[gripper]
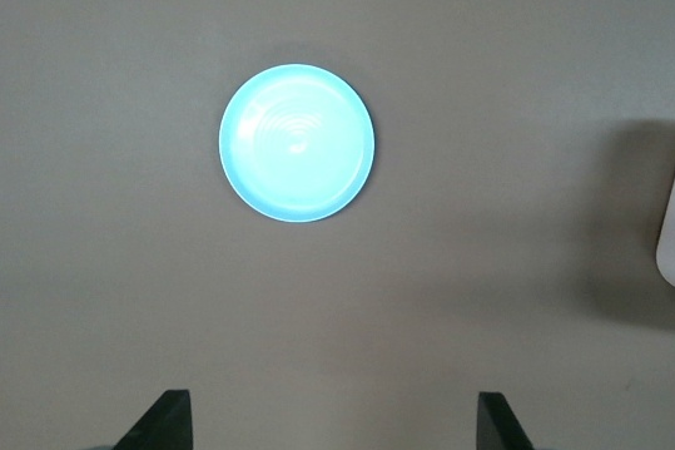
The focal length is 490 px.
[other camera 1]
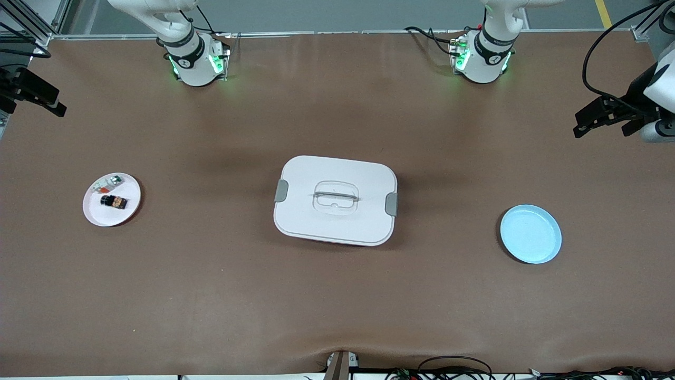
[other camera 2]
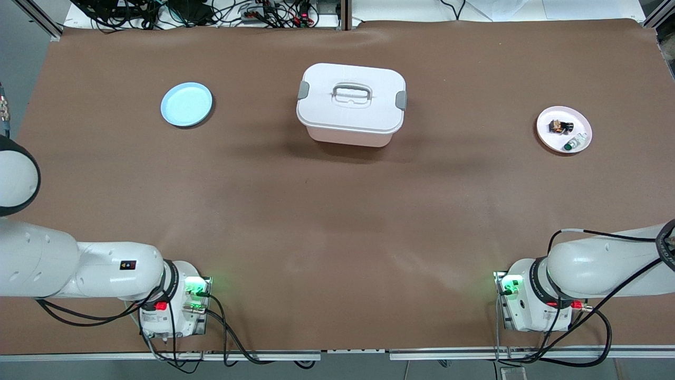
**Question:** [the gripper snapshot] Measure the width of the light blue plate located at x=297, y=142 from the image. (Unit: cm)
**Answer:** 18.8 centimeters

